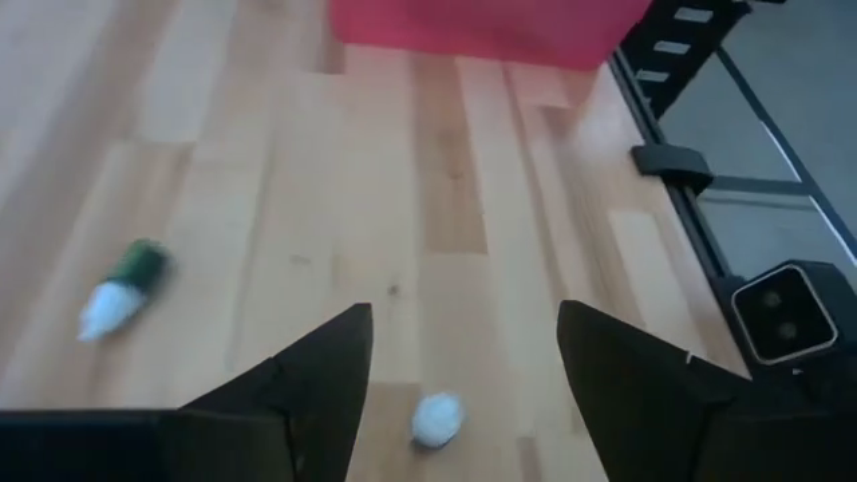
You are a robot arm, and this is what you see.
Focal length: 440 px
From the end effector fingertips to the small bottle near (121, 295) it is 178 mm.
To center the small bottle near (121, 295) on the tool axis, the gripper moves 154 mm left and 34 mm down.
